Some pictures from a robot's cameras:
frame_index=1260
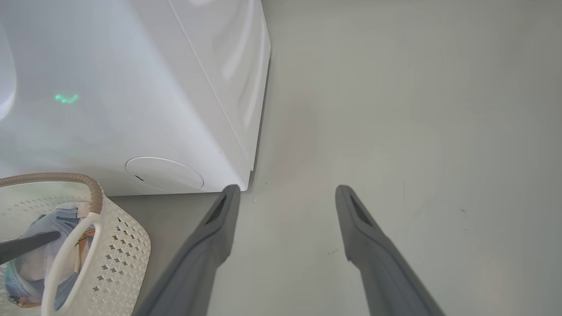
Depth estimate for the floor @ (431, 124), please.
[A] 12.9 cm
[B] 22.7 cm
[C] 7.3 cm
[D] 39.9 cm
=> [D]
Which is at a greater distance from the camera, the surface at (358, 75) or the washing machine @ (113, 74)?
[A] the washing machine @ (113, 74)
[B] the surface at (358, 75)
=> [B]
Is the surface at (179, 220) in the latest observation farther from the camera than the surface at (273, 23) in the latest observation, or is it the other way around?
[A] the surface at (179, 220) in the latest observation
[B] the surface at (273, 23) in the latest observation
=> [B]
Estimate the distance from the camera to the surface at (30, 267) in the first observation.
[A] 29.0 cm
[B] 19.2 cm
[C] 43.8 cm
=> [A]
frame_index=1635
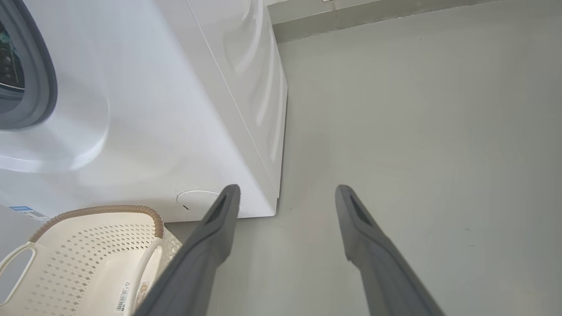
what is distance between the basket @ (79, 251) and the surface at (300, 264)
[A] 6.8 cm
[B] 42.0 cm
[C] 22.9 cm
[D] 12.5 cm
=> [B]
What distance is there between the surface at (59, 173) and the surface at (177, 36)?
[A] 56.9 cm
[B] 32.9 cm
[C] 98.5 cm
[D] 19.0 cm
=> [B]
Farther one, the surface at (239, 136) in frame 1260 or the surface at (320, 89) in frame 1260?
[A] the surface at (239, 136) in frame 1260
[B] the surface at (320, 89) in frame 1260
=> [B]
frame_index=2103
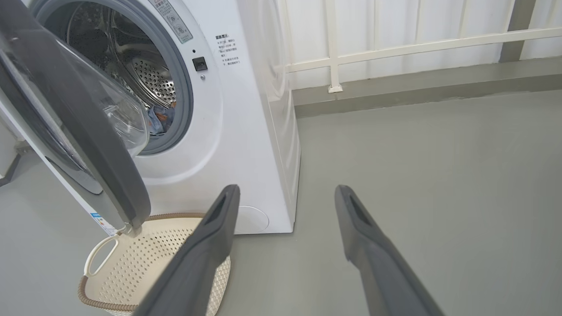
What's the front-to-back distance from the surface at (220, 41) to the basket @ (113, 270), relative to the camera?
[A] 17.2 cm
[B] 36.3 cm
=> [A]
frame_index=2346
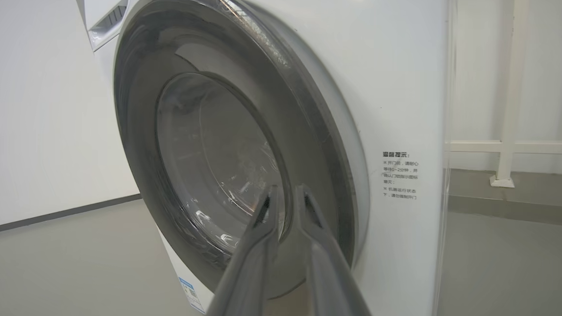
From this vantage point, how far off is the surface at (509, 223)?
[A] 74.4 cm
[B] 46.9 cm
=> [A]
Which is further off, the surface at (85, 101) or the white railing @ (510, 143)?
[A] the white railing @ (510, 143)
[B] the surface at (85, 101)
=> [B]
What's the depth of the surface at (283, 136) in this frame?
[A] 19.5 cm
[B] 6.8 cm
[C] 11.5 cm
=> [A]
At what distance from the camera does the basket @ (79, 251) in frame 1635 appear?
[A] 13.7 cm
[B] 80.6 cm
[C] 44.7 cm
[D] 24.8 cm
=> [C]
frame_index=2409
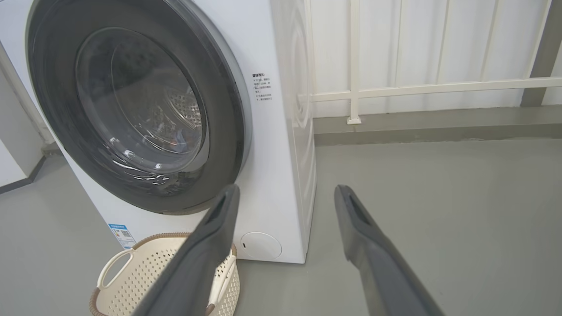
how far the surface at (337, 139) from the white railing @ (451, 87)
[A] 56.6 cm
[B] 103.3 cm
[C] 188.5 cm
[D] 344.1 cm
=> [A]
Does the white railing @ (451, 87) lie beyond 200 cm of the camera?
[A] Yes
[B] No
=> [B]
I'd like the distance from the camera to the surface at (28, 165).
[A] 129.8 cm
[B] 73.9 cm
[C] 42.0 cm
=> [A]
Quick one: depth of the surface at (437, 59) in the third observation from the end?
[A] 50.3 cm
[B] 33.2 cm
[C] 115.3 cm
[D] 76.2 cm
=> [C]
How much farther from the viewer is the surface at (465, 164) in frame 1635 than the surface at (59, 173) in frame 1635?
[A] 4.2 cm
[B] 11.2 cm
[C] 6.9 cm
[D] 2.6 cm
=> [C]
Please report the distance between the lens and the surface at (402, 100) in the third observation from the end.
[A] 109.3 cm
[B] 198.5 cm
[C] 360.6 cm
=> [A]
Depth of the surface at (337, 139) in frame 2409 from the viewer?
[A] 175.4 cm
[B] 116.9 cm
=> [B]
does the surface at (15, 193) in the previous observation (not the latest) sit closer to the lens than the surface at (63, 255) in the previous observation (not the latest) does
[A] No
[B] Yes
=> [A]
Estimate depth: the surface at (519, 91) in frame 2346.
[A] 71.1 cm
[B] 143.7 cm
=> [A]
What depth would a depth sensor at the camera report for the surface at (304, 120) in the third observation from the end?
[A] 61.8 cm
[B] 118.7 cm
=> [B]
